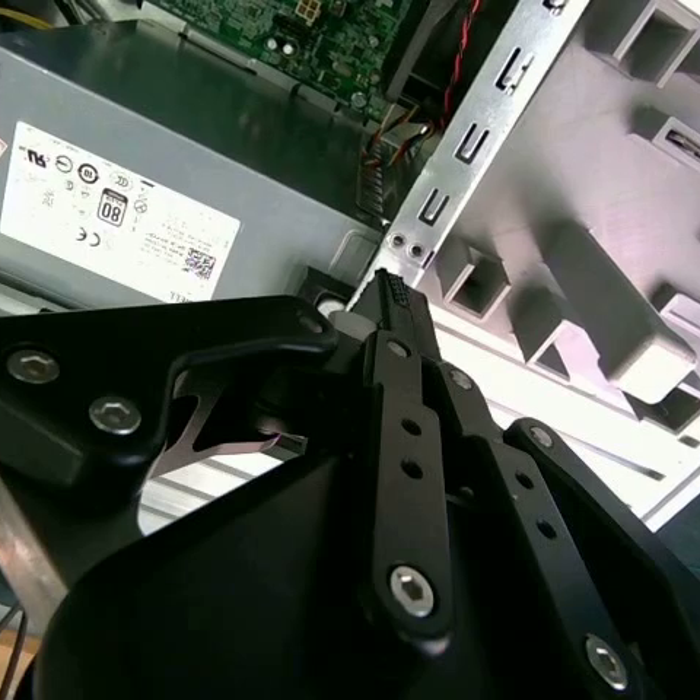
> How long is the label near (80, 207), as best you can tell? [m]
0.078 m
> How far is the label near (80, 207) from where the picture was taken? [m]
0.198 m
